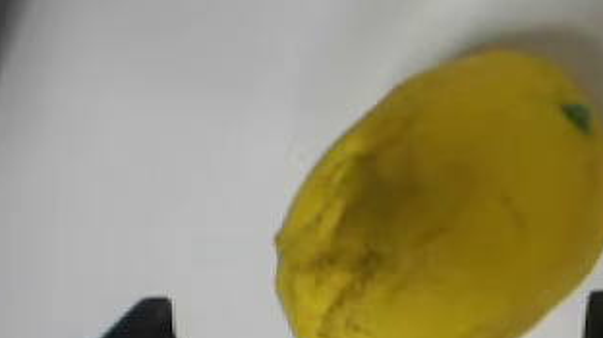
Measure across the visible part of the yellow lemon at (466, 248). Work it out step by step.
Real span ≈ 4.1 cm
Opposite edges: (357, 124), (532, 323)
Span in the image = sqrt((532 - 357)^2 + (323 - 124)^2) = 265 px
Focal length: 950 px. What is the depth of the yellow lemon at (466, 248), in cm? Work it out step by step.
Depth = focal length * real span / span in the image = 950 * 4.1 / 265 = 14.7 cm
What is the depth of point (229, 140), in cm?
20.3
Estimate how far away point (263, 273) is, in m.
0.211
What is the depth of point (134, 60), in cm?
20.7
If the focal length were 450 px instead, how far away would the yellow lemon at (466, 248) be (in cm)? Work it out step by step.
Depth = focal length * real span / span in the image = 450 * 4.1 / 265 = 7.0 cm
